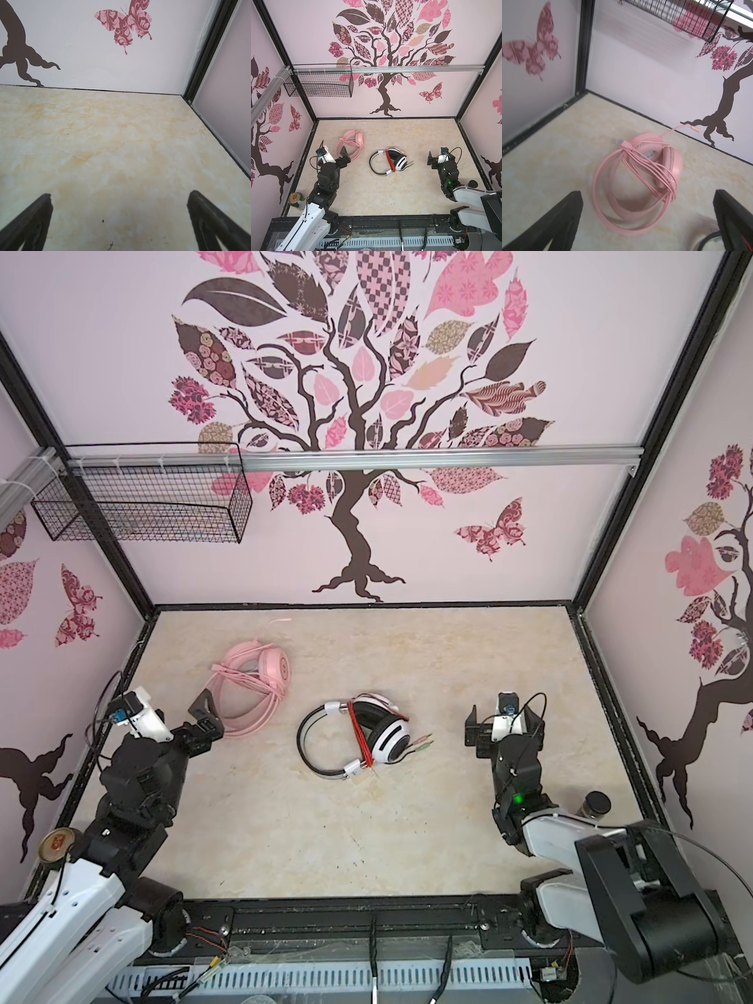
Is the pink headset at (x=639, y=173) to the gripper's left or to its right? left
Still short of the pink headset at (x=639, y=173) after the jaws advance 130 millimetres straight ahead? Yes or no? Yes
